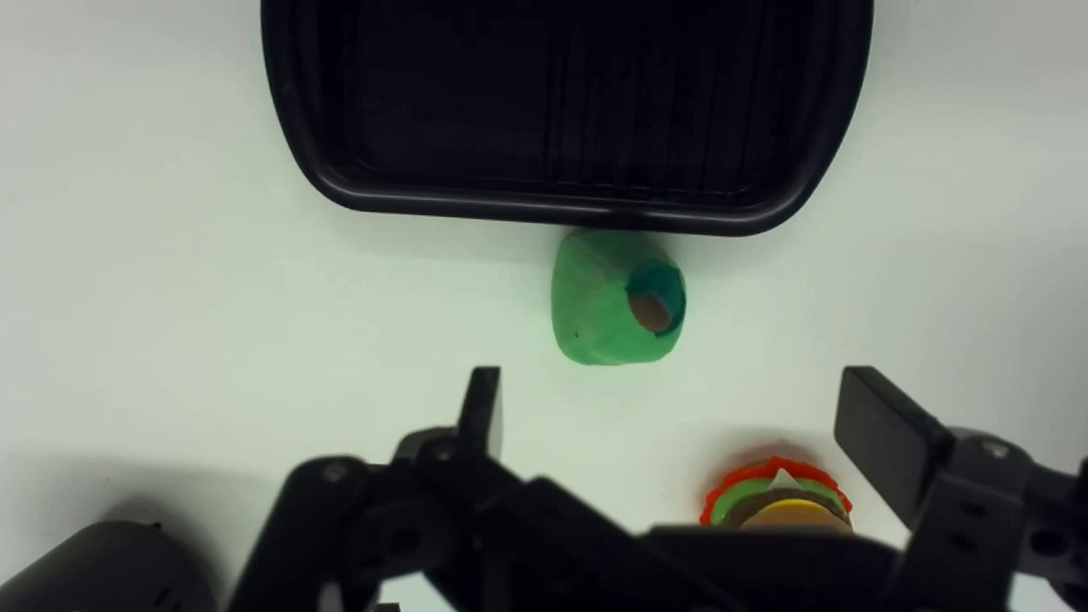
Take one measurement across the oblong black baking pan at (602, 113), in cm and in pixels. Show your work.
Physical size ≈ 25.2 cm
Edges: (279, 117), (849, 117)
Size in pixels = 849 − 279 = 570 px
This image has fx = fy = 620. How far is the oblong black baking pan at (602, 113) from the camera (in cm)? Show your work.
Distance = focal length × physical size / size in pixels = 620 × 25.2 / 570 = 27.4 cm
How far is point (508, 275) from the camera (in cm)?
32.3
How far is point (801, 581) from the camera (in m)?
0.086
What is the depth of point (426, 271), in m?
0.327
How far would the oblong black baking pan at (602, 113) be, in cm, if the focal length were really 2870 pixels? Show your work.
Distance = focal length × physical size / size in pixels = 2870 × 25.2 / 570 = 126.9 cm
